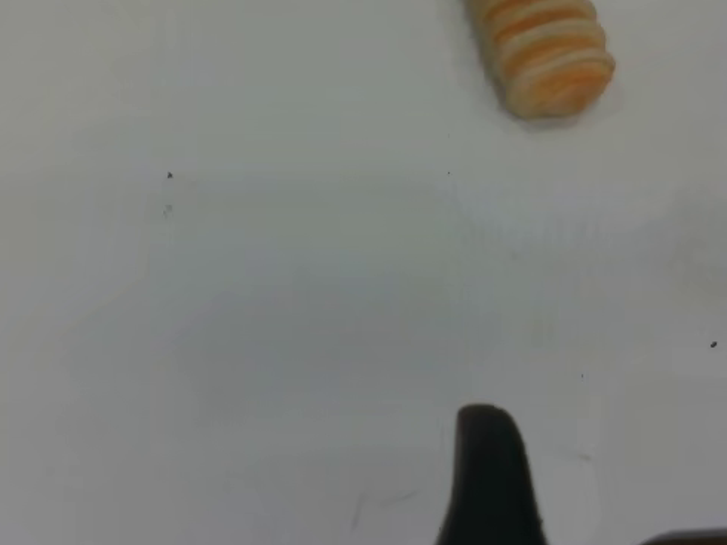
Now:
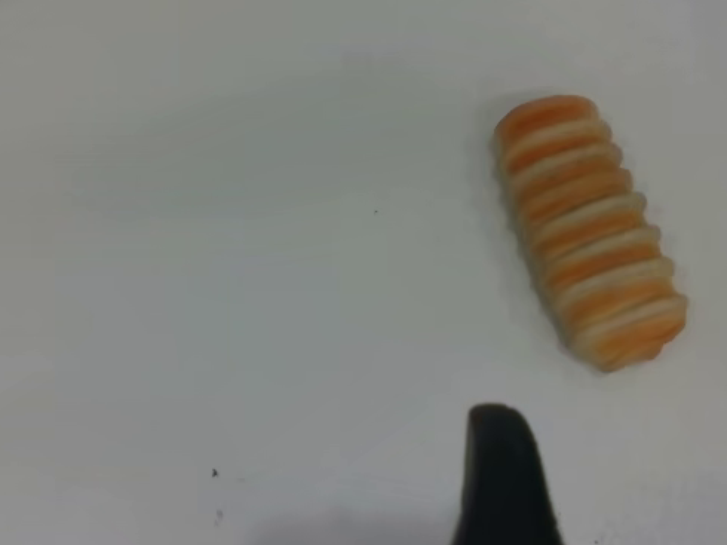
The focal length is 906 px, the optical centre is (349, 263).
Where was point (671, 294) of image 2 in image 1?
[600, 48]
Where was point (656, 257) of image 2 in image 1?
[590, 19]
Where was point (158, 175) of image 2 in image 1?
out of view
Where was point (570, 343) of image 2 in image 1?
[506, 96]
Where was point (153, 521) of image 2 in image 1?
[106, 209]
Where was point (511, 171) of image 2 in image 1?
out of view
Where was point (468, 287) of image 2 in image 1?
[421, 58]
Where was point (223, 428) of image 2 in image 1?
[182, 144]
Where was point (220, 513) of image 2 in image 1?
[169, 208]
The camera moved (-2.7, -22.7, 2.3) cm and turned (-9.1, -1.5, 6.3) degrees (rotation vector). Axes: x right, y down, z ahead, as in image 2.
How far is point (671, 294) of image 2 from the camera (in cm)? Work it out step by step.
Match in image 1: (600, 48)
Lens distortion: small
Without the rotation = (600, 48) rotated by (9.1, 1.5, -6.3) degrees = (605, -143)
Disparity in y = -143 - 294 = -437 px
Pixels from centre = -143 - 263 = -406 px
Depth = (focal length * move down - pixels from centre * move ahead) / disparity = (906 * (-22.7) - (-406) * 2.3) / (-437) = (-20566.2 - (-933.8)) / (-437) = -19632.4 / (-437) = 44.9 cm
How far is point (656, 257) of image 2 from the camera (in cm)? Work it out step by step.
Match in image 1: (590, 19)
Lens distortion: small
Without the rotation = (590, 19) rotated by (9.1, 1.5, -6.3) degrees = (593, -175)
Disparity in y = -175 - 257 = -432 px
Pixels from centre = -175 - 263 = -438 px
Depth = (focal length * move down - pixels from centre * move ahead) / disparity = (906 * (-22.7) - (-438) * 2.3) / (-432) = (-20566.2 - (-1007.4)) / (-432) = -19558.8 / (-432) = 45.3 cm
